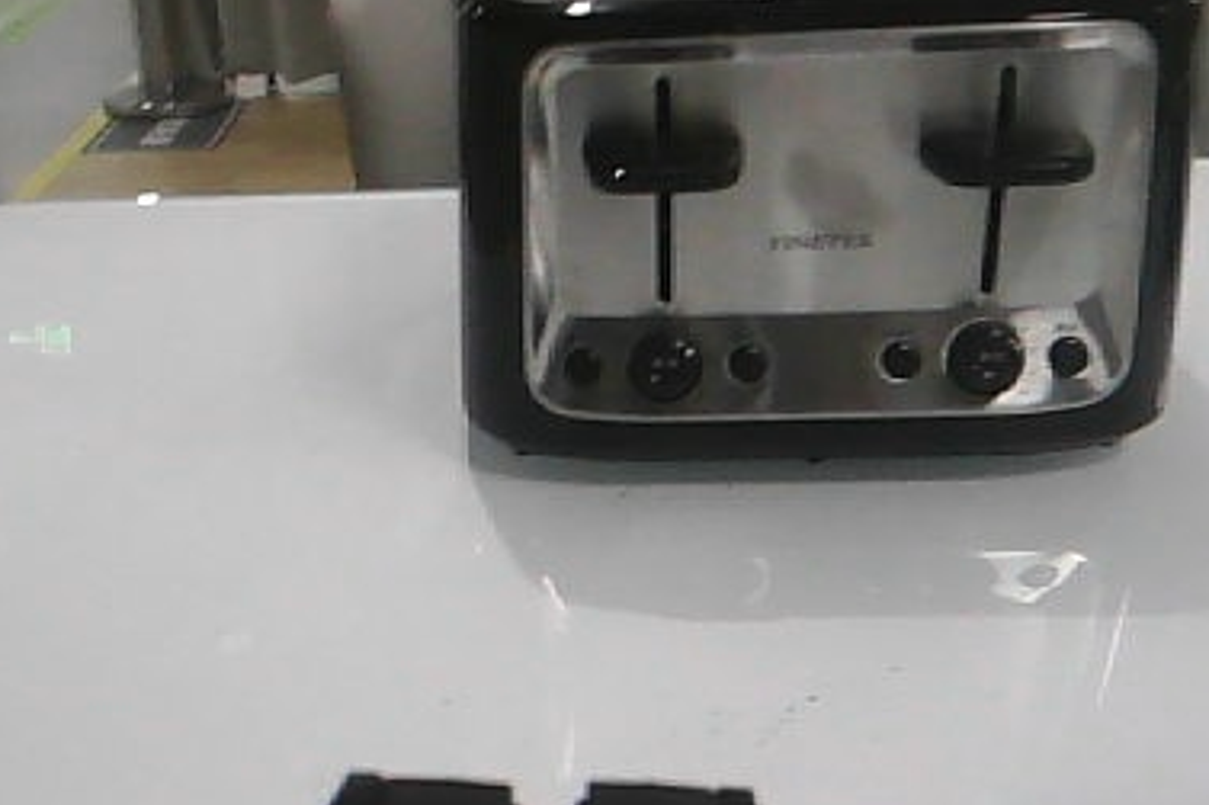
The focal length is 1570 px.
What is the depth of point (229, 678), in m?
0.491
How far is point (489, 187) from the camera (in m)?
0.553
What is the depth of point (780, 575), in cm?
53.5
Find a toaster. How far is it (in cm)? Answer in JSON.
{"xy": [828, 161], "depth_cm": 54.3}
